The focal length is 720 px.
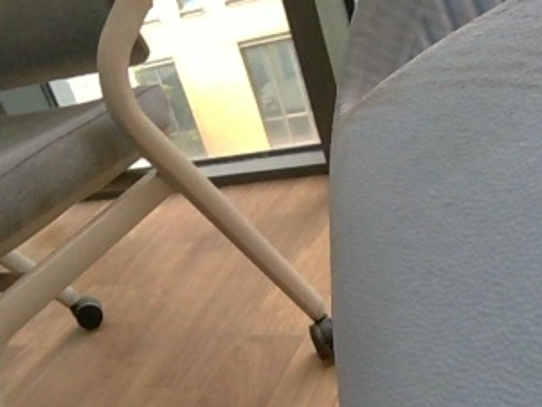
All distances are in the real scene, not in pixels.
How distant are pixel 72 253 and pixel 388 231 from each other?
0.654 meters

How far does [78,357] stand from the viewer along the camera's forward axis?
4.009 ft

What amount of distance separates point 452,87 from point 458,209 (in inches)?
0.63

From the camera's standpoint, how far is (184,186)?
0.780 meters

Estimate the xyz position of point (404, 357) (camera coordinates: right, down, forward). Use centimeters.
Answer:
(1.4, 1.6, 7.2)

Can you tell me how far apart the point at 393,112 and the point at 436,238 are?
0.020m

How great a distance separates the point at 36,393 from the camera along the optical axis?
1.150 metres

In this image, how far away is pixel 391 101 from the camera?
0.088 metres

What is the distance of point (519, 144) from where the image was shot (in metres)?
0.070

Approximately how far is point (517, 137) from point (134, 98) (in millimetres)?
696

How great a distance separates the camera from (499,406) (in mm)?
63

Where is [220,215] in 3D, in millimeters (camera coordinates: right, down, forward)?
(-56, 15, 809)

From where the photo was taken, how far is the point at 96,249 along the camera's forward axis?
2.342 feet

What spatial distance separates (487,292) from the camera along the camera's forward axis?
0.067 meters

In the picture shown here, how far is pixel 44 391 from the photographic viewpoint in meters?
1.150

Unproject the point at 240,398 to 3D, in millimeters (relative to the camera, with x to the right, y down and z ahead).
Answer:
(-42, 267, 959)
